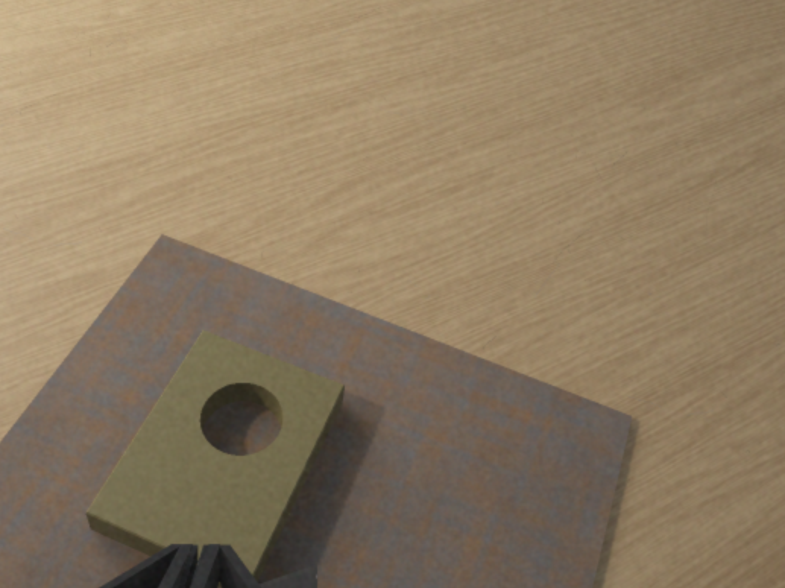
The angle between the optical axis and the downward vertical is 39°.
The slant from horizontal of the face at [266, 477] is 0°.
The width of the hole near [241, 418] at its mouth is 2.9cm.
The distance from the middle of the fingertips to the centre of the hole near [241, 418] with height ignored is 11.1cm.
